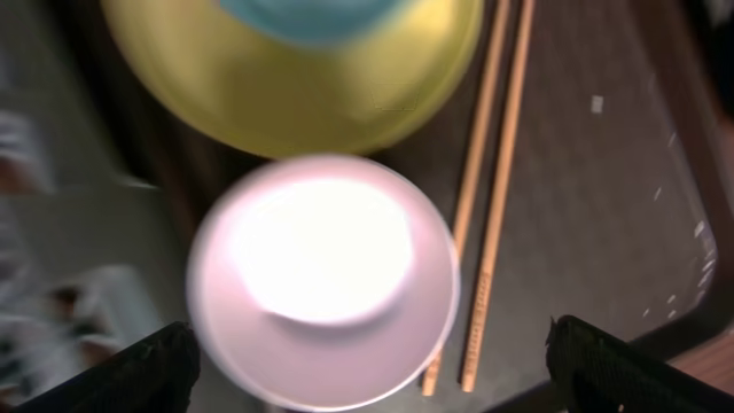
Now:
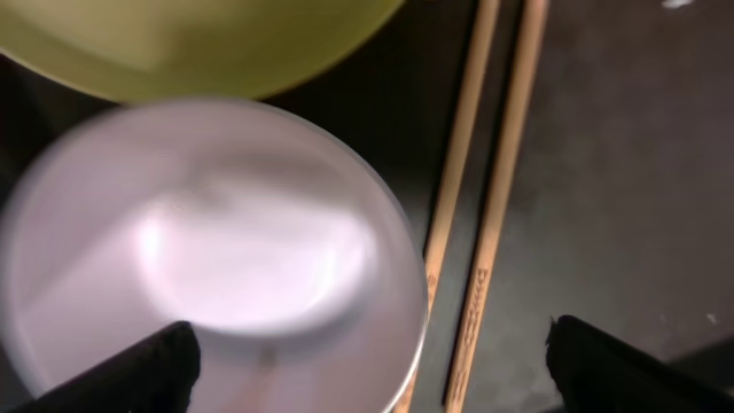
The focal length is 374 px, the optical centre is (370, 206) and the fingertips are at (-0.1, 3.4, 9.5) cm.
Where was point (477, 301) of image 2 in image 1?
[482, 296]
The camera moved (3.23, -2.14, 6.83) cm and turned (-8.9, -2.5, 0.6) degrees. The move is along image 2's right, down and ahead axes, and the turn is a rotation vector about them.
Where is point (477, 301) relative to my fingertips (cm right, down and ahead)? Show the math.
In image 1: (482, 296)
Lens distortion: small
Without the rotation = (482, 296) rotated by (8.9, 2.5, -0.6) degrees = (498, 236)
Parallax in y = 236 - 301 = -65 px
Pixels from centre = 236 - 206 = 30 px
Depth = (focal length * move down - pixels from centre * move ahead) / parallax = (374 * (-2.14) - 30 * 6.83) / (-65) = (-800.36 - 204.9) / (-65) = -1005.26 / (-65) = 15.5 cm
Right of the camera = (x - centre x) * depth / focal length = (477 - 370) * 15.5 / 374 = 4.4 cm
Down from the camera = (y - centre y) * depth / focal length = (301 - 206) * 15.5 / 374 = 3.9 cm
Offset = (right, down, depth) - fingertips = (4.4, 3.9, 15.5) - (-0.1, 3.4, 9.5) = (4.5, 0.5, 6.0) cm
Between the fingers? no
